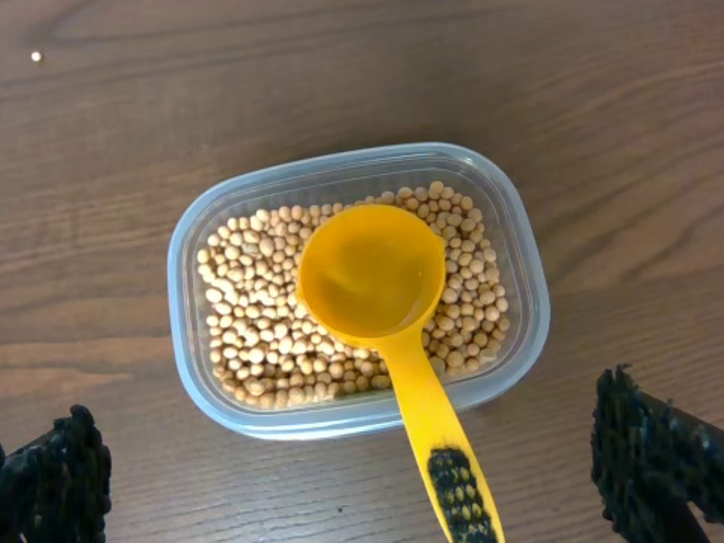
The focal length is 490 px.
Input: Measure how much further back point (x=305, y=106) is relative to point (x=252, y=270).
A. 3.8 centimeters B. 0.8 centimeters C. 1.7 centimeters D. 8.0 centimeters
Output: D
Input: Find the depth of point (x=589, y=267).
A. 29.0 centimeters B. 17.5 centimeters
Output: A
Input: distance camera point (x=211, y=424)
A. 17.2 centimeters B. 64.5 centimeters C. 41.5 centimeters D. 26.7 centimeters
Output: D
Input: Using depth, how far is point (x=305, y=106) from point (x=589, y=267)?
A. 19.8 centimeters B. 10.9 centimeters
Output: A
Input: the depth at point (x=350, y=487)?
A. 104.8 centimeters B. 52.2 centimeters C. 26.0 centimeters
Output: C
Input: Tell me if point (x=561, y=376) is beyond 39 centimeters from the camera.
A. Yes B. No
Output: B
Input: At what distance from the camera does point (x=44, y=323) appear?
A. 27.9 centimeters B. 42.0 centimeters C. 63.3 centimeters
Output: A
